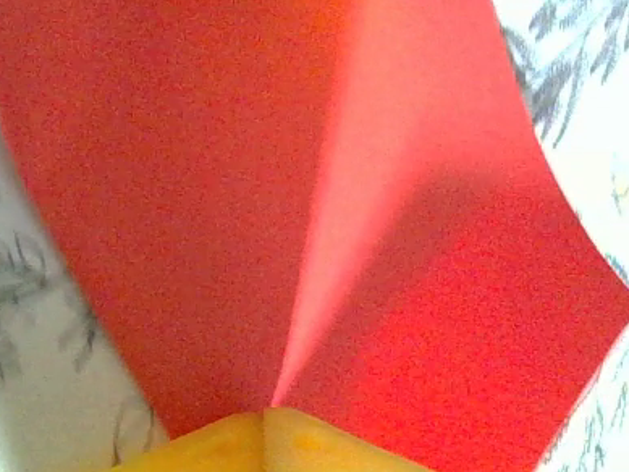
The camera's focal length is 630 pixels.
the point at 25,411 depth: 7cm
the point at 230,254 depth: 9cm
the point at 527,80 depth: 14cm
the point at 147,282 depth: 8cm
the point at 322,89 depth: 10cm
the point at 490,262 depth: 13cm
